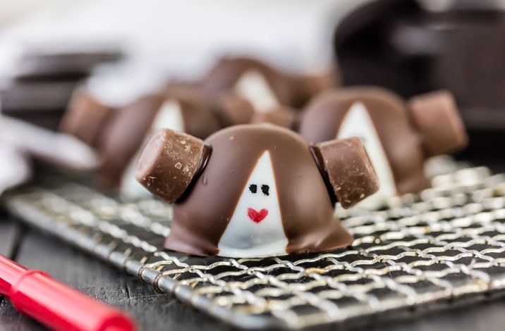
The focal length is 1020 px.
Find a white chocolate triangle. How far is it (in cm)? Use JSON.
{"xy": [250, 230], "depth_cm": 22.0}
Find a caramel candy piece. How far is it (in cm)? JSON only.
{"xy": [170, 163], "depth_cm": 21.9}
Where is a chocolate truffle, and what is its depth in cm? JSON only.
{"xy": [254, 189], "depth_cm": 21.9}
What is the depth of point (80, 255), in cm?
23.9
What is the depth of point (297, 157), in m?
0.222
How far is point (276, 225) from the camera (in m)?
0.219
